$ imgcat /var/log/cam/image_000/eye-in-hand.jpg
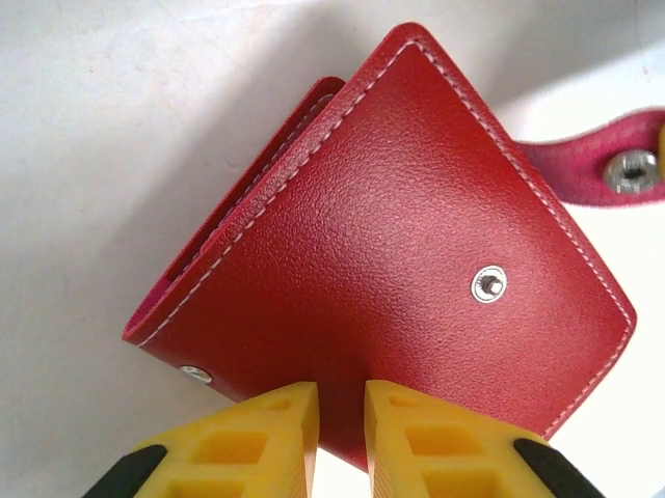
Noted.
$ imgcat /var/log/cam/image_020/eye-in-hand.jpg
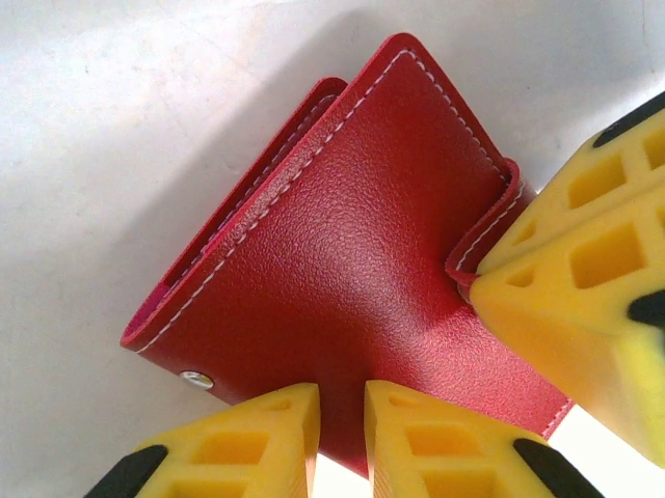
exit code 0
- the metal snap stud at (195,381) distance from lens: 3 inches
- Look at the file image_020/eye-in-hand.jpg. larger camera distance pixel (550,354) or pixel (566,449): pixel (566,449)
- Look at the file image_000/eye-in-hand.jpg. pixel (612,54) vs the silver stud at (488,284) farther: pixel (612,54)
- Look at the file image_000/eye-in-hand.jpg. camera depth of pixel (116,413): 4 inches
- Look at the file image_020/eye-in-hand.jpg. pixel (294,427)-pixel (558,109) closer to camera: pixel (294,427)
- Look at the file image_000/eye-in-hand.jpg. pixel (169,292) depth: 3 inches
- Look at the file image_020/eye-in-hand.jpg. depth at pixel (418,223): 3 inches
